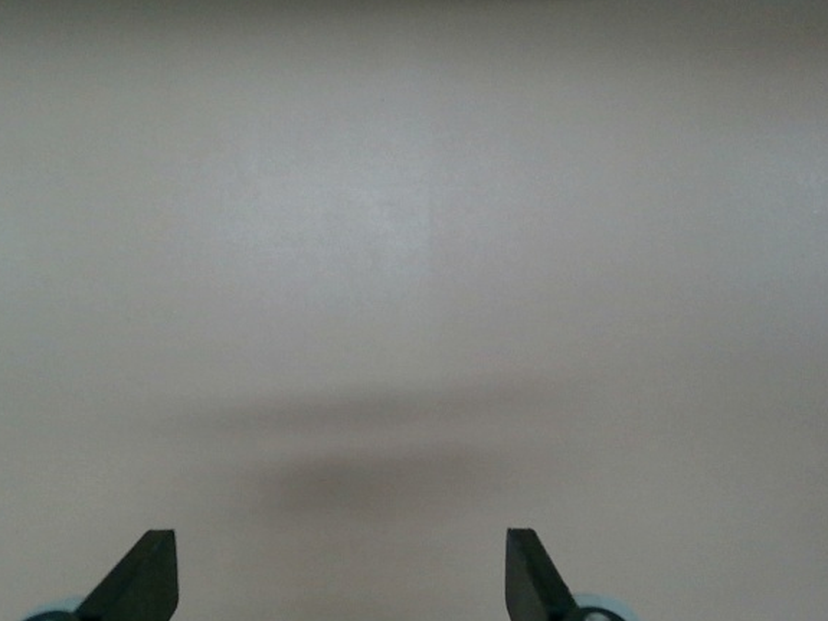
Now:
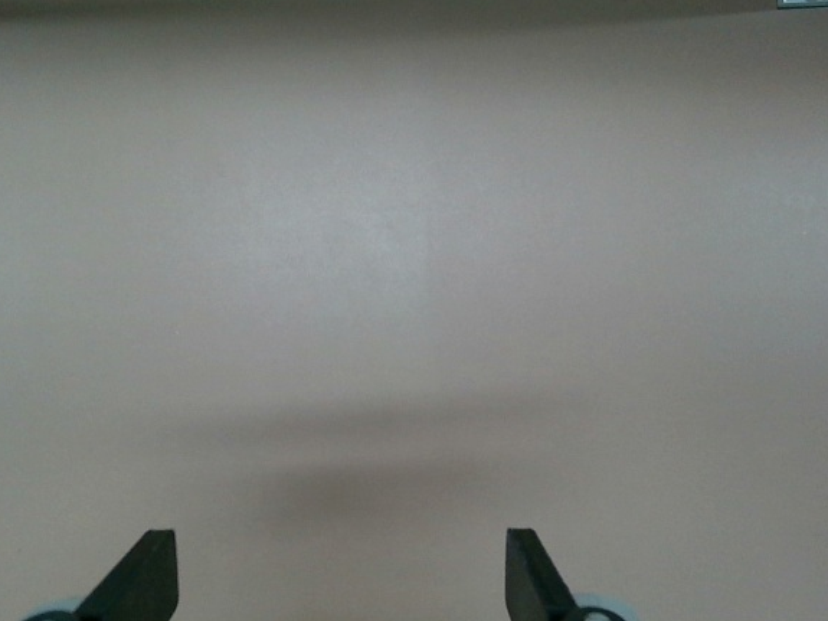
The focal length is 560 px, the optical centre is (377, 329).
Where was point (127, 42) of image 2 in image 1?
[121, 12]
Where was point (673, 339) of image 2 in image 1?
[680, 320]
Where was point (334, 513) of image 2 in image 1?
[335, 496]
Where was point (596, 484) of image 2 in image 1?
[601, 468]
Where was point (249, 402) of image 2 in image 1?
[248, 383]
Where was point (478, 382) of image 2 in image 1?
[482, 363]
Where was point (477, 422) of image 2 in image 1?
[480, 404]
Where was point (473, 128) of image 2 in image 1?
[477, 103]
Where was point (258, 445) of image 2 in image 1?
[257, 427]
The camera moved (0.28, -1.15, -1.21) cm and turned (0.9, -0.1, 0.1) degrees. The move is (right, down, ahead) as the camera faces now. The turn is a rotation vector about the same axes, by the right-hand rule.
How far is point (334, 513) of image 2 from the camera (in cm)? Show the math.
Match in image 1: (335, 496)
Lens distortion: small
With the camera's turn undone = (335, 496) rotated by (-0.9, 0.1, -0.1) degrees = (336, 506)
Shift in y = 506 - 513 = -7 px, too small to triangulate
Depth ≈ 60.4 cm
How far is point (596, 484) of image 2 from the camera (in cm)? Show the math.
Match in image 1: (601, 468)
Lens distortion: small
With the camera's turn undone = (601, 468) rotated by (-0.9, 0.1, -0.1) degrees = (603, 477)
Shift in x = 603 - 596 = 7 px, too small to triangulate
Depth ≈ 60.7 cm
